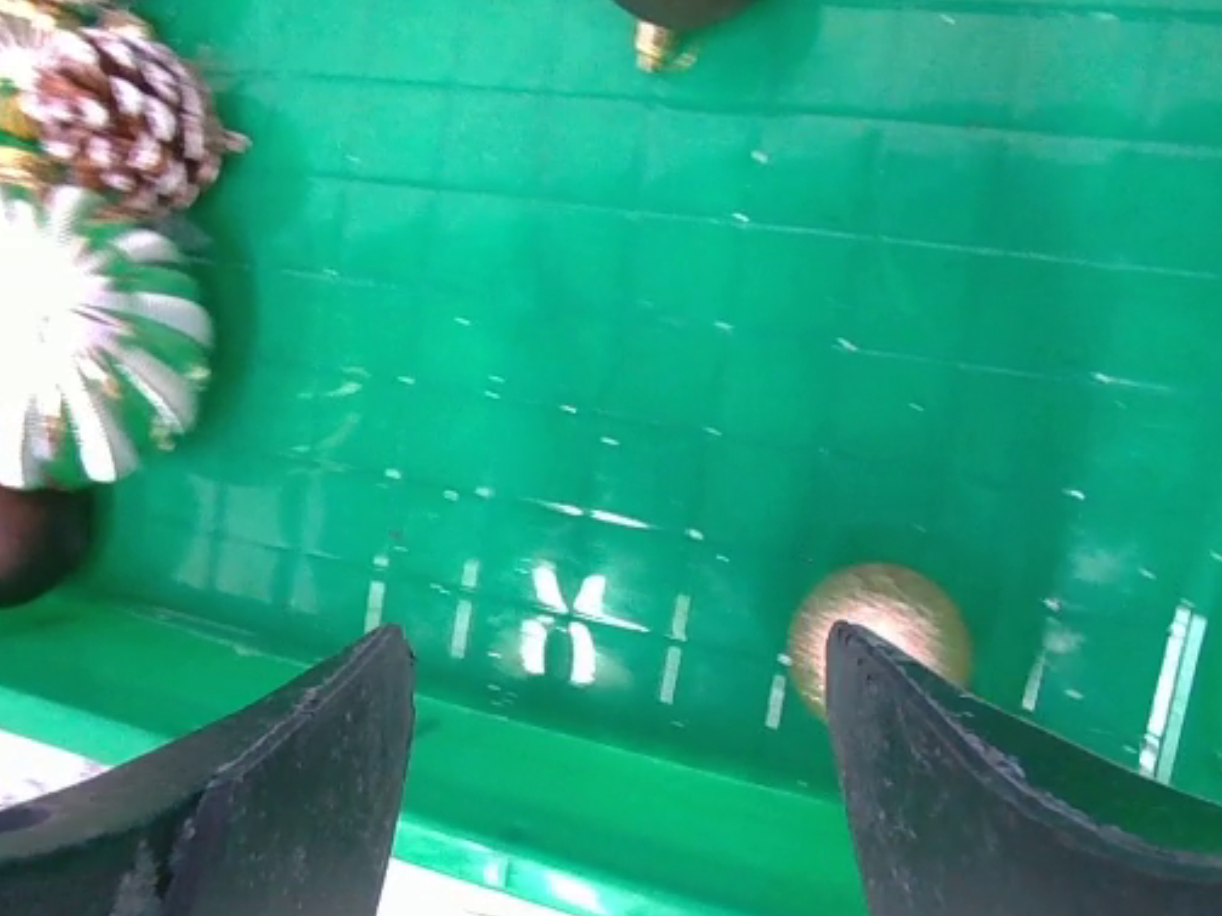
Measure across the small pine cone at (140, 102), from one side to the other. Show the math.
Real size ~ 4.0 cm
Opposite edges: (71, 172), (183, 60)
Size in the image = sqrt((183 - 71)**2 + (172 - 60)**2) = 158 px
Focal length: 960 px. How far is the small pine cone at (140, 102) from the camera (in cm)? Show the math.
Depth = focal length * real size / size in the image = 960 * 4.0 / 158 = 24.3 cm
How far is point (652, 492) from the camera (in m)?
0.237
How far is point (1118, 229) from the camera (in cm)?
20.4
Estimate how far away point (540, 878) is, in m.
0.188
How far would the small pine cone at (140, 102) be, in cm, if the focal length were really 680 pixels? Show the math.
Depth = focal length * real size / size in the image = 680 * 4.0 / 158 = 17.2 cm
